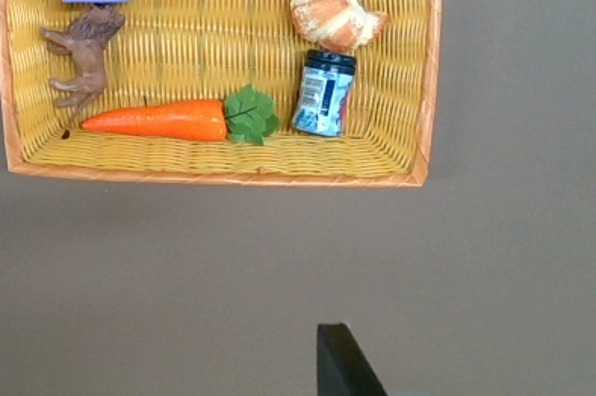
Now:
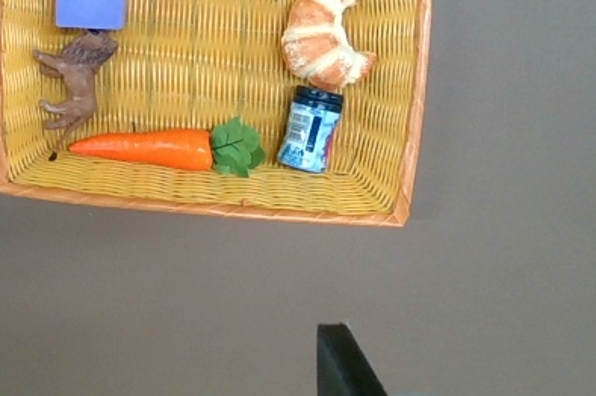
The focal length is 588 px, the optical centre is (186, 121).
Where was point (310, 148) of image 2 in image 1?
[325, 112]
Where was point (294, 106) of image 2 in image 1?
[306, 71]
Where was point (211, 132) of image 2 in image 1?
[223, 101]
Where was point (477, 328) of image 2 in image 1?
[499, 285]
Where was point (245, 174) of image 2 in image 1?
[260, 142]
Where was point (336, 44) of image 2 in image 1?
[347, 5]
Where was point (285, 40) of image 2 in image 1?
[294, 3]
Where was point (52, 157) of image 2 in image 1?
[65, 136]
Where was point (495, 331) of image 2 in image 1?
[517, 287]
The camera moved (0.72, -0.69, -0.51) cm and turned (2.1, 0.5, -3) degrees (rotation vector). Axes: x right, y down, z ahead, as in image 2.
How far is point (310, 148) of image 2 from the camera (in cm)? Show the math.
Same point in image 1: (325, 112)
Lens distortion: small
Without the rotation = (325, 112) rotated by (-2.1, -0.5, 3) degrees = (319, 141)
Shift in x = 319 - 310 = 9 px, too small to triangulate
Depth ≈ 55.1 cm
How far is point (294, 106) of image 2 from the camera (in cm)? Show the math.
Same point in image 1: (306, 71)
Lens distortion: small
Without the rotation = (306, 71) rotated by (-2.1, -0.5, 3) degrees = (302, 99)
Shift in x = 302 - 294 = 8 px, too small to triangulate
Depth ≈ 55.7 cm
